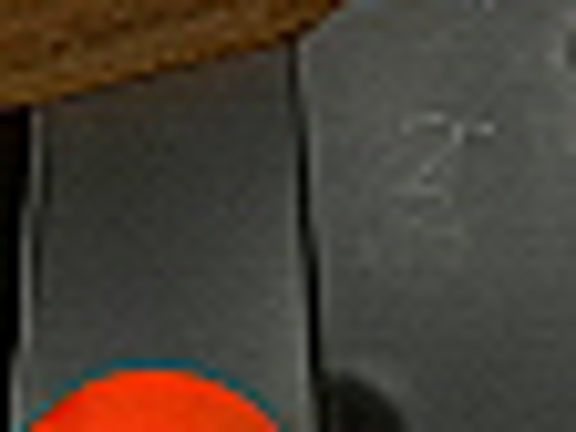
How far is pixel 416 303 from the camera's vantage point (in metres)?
0.421

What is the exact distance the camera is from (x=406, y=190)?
0.439m

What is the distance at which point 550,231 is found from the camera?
1.362ft

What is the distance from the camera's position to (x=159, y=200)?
53.6cm

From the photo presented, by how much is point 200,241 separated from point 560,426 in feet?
0.704

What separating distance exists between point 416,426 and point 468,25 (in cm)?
18.7

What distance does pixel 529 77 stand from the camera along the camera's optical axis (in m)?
0.436

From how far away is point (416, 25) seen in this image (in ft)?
1.513

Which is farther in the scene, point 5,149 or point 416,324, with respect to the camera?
point 5,149

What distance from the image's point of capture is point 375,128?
45.3cm

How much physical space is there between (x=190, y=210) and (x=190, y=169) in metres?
0.026

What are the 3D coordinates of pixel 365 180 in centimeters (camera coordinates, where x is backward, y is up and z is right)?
(-44.7, 1.6, 3.5)

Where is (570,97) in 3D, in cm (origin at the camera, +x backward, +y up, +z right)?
(-42.7, 5.0, 12.1)

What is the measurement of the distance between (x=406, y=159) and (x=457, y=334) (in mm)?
86

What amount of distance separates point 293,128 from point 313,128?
0.170ft

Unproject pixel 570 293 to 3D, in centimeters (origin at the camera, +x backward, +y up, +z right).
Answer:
(-40.6, -3.4, 11.8)

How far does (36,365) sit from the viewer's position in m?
0.523

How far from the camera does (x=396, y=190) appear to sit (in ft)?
1.445
